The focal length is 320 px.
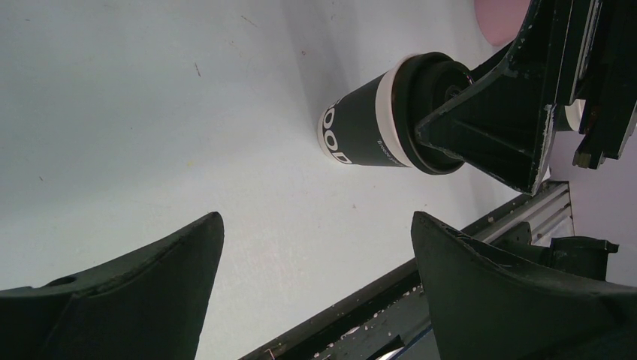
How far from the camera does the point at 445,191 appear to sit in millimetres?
433

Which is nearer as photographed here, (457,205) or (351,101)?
(351,101)

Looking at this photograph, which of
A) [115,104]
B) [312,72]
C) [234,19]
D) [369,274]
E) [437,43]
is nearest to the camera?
[115,104]

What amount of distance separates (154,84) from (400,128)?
181mm

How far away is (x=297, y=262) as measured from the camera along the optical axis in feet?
0.991

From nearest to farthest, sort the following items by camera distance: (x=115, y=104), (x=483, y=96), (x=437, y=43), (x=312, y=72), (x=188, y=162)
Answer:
1. (x=483, y=96)
2. (x=115, y=104)
3. (x=188, y=162)
4. (x=312, y=72)
5. (x=437, y=43)

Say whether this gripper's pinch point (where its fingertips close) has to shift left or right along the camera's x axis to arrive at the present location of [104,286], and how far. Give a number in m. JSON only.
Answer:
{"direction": "left", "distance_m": 0.045}

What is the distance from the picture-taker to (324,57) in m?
0.326

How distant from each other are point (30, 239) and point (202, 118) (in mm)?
134

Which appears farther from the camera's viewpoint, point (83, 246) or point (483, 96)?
point (83, 246)

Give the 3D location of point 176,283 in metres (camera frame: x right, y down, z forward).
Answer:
(-0.045, 0.032, 0.100)

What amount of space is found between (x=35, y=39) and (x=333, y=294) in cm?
30.5

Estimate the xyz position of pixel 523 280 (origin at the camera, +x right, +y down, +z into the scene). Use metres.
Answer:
(0.046, 0.022, 0.072)

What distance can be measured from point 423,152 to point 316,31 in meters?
0.179

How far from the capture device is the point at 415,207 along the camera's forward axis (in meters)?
0.399

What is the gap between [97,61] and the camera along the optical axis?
0.712ft

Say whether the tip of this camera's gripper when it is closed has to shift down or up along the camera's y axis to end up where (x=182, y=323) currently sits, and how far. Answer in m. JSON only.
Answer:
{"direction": "down", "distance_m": 0.029}

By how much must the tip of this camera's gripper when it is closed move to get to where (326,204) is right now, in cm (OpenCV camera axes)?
(0.8, 0.5, 17.3)

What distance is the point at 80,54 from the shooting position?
8.34 inches

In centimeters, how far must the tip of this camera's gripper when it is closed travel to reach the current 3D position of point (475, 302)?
7.7

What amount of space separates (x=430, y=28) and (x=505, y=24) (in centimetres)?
14.1

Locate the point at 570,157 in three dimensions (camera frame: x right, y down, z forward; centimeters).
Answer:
(51.8, -4.8, 66.1)

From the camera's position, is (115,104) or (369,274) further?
(369,274)

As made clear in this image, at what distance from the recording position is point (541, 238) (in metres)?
0.595

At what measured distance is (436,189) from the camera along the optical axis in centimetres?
42.3

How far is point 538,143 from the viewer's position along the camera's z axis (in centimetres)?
14.6

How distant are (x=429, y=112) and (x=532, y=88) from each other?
7.1 centimetres
